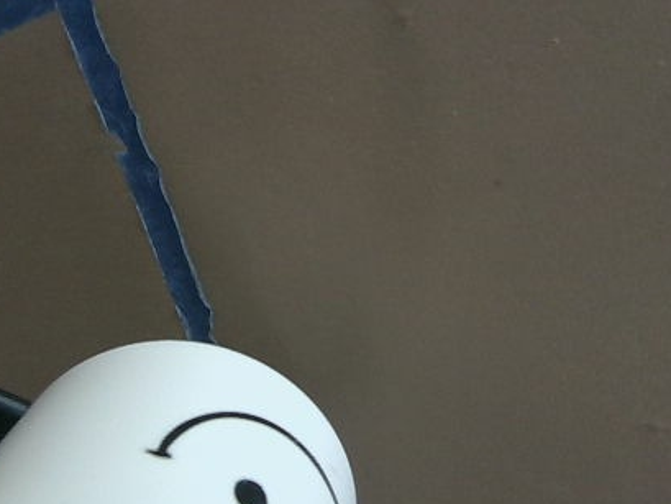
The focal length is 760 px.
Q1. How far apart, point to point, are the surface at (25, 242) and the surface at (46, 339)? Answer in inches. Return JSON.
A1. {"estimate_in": 1.1}

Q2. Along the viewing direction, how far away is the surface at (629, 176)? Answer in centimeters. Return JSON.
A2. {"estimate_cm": 20.0}

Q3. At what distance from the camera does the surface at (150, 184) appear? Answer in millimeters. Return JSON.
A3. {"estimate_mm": 210}

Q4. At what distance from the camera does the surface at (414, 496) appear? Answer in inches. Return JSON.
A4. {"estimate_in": 8.6}

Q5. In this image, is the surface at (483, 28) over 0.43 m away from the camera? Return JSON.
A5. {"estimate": false}

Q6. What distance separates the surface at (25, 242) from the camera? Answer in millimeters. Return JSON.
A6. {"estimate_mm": 216}

